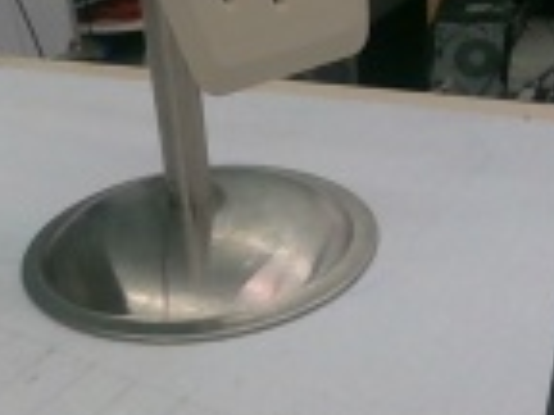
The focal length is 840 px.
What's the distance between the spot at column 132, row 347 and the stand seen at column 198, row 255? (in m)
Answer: 0.050m.
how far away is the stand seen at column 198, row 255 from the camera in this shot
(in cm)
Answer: 30.9cm.
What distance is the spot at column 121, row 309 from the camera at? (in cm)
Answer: 29.0cm.
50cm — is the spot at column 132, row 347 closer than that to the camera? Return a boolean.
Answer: True
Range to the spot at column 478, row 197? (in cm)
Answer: 34.2cm.
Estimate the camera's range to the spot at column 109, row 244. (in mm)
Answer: 330mm.
